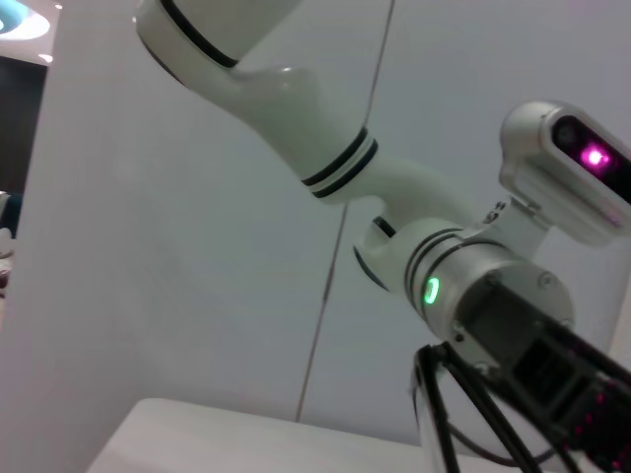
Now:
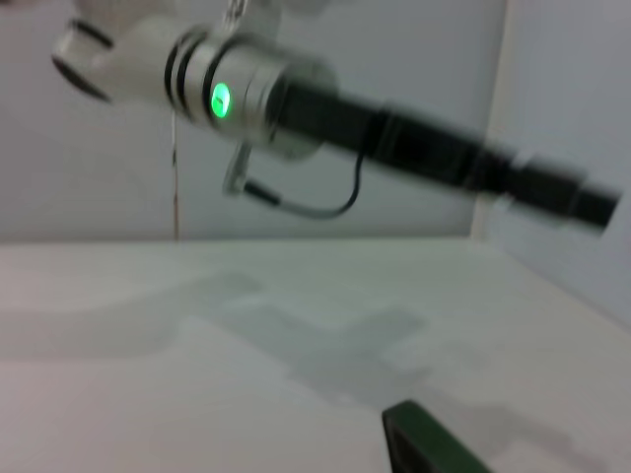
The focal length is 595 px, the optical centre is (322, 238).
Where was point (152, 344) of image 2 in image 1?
out of view
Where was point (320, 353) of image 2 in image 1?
out of view
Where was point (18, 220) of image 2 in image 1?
[176, 377]
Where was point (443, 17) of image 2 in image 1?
[567, 269]
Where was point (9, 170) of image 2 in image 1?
[182, 334]
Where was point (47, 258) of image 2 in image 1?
[193, 416]
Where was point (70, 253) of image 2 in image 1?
[211, 415]
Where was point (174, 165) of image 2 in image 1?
[312, 353]
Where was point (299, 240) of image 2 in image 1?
[408, 445]
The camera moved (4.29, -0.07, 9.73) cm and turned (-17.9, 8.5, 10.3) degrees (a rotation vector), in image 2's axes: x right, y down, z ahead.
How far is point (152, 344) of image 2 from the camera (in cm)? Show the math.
Same point in image 1: out of view, so can't triangulate
Depth by eye ≈ 46.4 cm
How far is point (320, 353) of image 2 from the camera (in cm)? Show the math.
Same point in image 1: out of view, so can't triangulate
Depth by eye ≈ 46.7 cm
